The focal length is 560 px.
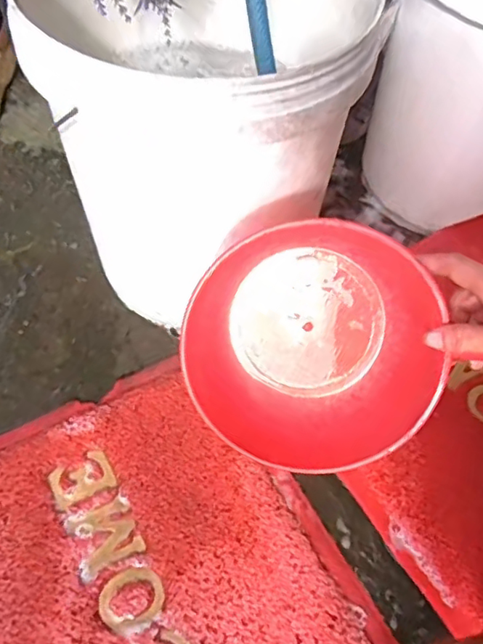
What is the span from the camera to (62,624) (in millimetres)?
485

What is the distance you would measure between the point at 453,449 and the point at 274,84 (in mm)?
422

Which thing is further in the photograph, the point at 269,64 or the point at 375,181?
the point at 375,181

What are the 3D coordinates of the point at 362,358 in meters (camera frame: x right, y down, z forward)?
(0.109, 0.034, 0.497)

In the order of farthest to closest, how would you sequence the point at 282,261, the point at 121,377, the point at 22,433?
1. the point at 121,377
2. the point at 22,433
3. the point at 282,261

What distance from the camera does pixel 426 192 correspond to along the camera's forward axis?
740mm

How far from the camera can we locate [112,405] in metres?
0.608

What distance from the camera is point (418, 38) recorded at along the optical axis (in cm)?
62.5

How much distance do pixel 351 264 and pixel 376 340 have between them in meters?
0.072

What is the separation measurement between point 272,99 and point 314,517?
38.9 cm

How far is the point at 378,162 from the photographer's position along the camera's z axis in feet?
2.576

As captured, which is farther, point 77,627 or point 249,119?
point 77,627

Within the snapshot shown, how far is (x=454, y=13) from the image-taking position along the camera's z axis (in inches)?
22.00

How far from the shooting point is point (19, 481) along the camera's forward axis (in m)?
0.558

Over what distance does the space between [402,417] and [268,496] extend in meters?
0.197

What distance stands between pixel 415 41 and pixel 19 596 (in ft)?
2.276

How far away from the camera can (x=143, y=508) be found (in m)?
0.545

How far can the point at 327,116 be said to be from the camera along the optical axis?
0.450 m

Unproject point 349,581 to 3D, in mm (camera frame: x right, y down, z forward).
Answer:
(104, 250, 522)

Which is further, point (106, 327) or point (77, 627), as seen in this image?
point (106, 327)

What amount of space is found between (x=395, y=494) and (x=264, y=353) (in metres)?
0.212

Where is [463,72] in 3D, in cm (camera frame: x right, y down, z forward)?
(23.5, -26.2, 60.0)

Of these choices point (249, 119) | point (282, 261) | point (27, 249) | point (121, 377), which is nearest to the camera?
point (249, 119)
